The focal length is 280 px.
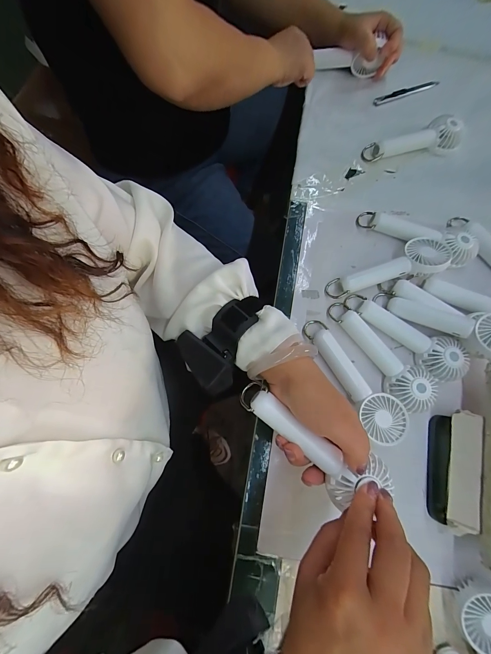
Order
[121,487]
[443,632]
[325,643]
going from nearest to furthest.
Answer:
1. [325,643]
2. [121,487]
3. [443,632]

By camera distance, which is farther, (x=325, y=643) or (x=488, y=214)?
(x=488, y=214)

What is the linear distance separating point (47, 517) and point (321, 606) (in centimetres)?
17.8

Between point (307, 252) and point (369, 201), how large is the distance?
5.64 inches

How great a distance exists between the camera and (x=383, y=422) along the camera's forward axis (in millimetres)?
317

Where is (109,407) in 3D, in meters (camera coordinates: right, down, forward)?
(-0.099, 0.059, 0.204)

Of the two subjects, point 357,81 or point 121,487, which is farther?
point 357,81

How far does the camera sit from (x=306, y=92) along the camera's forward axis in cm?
46.5

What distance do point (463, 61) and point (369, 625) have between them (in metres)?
0.839

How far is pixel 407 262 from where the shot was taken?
14.50 inches

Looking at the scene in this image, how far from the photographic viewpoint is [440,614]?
29.8 cm

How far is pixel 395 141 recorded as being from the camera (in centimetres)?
44.2

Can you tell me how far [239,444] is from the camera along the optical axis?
1.035m

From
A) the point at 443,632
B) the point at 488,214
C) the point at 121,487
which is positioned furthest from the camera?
the point at 488,214

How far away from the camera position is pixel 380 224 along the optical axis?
401mm

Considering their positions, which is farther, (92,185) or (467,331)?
(467,331)

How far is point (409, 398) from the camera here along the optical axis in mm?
327

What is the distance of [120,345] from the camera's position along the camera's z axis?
0.199 metres

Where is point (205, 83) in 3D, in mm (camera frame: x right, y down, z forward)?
(-43, -263, 302)

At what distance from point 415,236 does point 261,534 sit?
1.402 ft

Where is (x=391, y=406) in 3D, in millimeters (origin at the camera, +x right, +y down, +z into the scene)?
(168, 92, 321)

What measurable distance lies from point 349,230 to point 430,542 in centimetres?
40.1

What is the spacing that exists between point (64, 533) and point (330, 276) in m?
0.370
